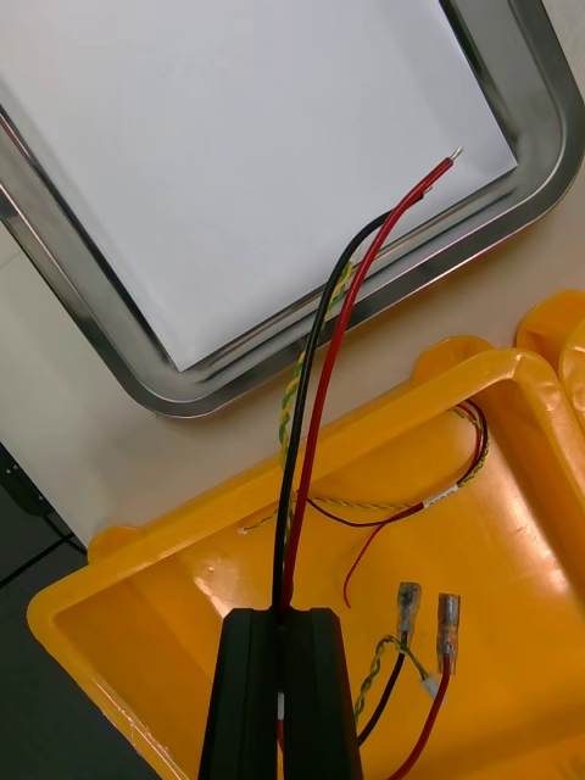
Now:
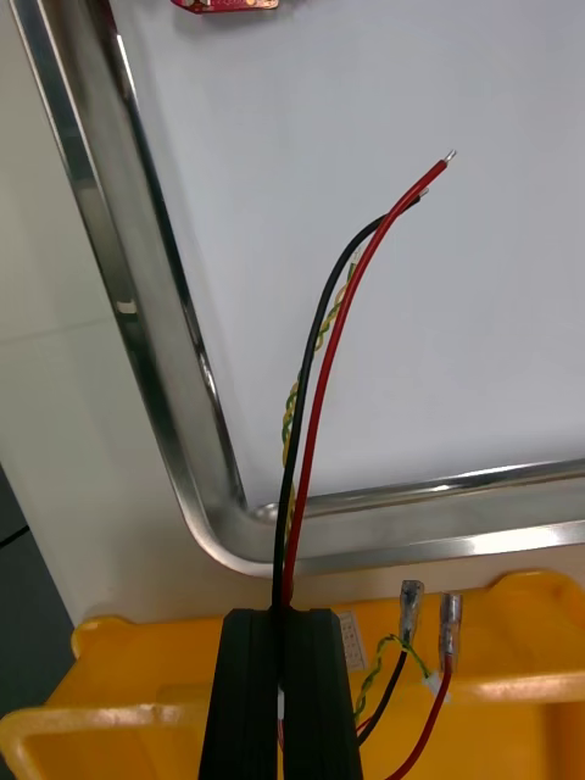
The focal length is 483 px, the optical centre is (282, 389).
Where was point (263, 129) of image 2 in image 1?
[71, 48]
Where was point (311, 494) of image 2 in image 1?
[227, 342]
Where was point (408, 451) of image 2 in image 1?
[288, 271]
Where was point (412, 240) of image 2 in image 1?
[214, 90]
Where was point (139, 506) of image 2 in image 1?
[100, 412]
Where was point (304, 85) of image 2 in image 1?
[86, 1]
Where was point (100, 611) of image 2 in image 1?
[104, 526]
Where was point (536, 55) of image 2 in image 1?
out of view
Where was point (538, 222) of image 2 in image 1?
[302, 36]
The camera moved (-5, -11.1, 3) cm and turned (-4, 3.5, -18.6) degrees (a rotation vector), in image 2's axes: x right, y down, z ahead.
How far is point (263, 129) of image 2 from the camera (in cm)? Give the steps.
Same point in image 1: (71, 48)
Lens distortion: small
Corrected for the turn = (71, 48) rotated by (4, -3.5, 18.6) degrees = (159, -73)
Parallax in y = -73 - 129 = -202 px
Pixels from centre = -73 - 389 = -462 px
Depth = (focal length × move down - pixels from centre × move ahead) / parallax = (483 × (-11.1) - (-462) × 3) / (-202) = (-5361.3 - (-1386)) / (-202) = -3975.3 / (-202) = 19.7 cm
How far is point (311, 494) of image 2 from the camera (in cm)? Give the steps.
Same point in image 1: (227, 342)
Lens distortion: small
Corrected for the turn = (227, 342) rotated by (4, -3.5, 18.6) degrees = (220, 288)
Parallax in y = 288 - 494 = -206 px
Pixels from centre = 288 - 389 = -101 px
Depth = (focal length × move down - pixels from centre × move ahead) / parallax = (483 × (-11.1) - (-101) × 3) / (-206) = (-5361.3 - (-303)) / (-206) = -5058.3 / (-206) = 24.6 cm
